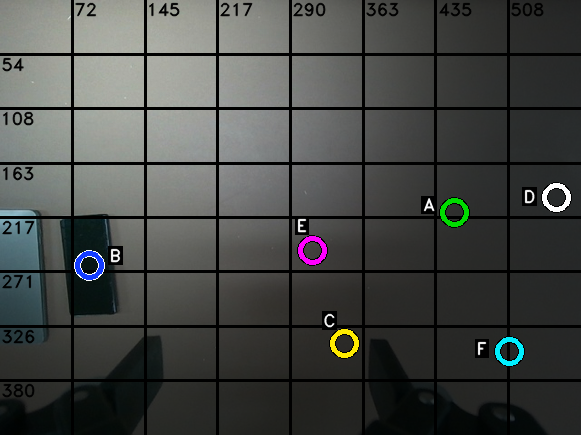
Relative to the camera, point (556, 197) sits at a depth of 542 mm.
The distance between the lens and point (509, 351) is 560 mm.
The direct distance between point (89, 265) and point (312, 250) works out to 346 mm.
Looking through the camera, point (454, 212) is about 542 mm away.
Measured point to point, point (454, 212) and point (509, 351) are 245 mm apart.
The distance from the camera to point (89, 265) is 540 mm.
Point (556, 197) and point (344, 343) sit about 402 mm from each other.
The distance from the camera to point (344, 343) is 558 mm.
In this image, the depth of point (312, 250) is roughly 546 mm.
